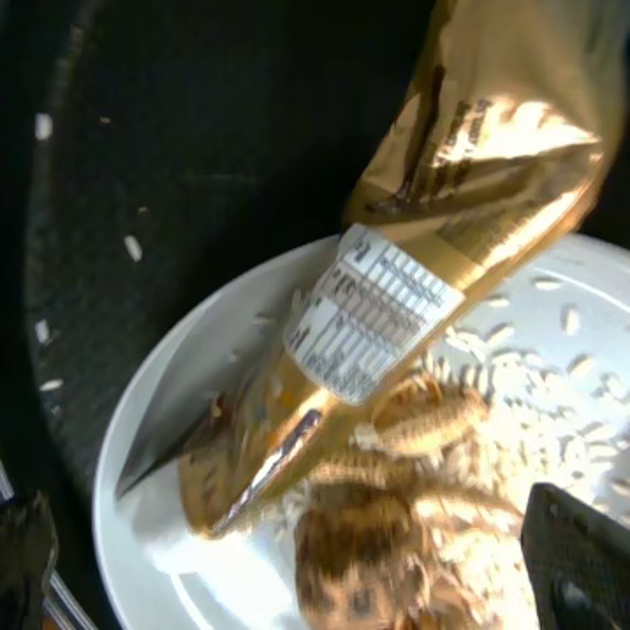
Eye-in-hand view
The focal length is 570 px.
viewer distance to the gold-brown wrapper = 10 centimeters
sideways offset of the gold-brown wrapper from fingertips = right 3 centimeters
